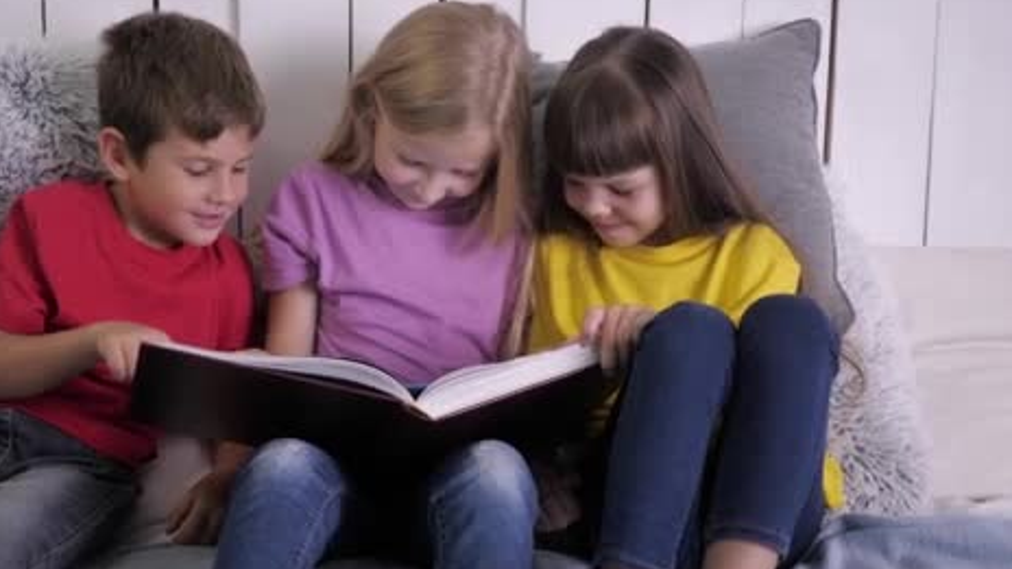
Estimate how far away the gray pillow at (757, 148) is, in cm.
264.3
